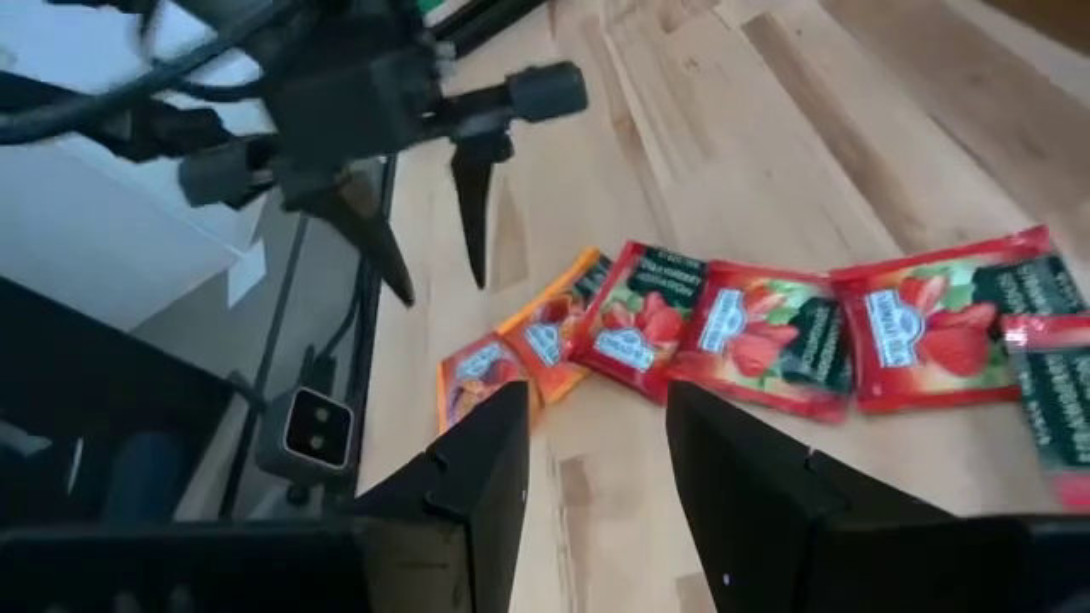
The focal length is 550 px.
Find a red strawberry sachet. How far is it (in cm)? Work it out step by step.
Position in the image: (762, 351)
Edges: (693, 316), (847, 355)
Size in pixels = √((847 - 693)² + (355 - 316)²) = 159 px
Real size ≈ 6.8 cm
Distance from the camera = focal length · real size / size in pixels = 550 · 6.8 / 159 = 23.5 cm
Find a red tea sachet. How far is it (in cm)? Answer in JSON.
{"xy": [1046, 339], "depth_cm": 18.6}
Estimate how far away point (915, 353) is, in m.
0.206
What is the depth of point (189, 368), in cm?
191.9
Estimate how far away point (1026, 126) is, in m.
0.236
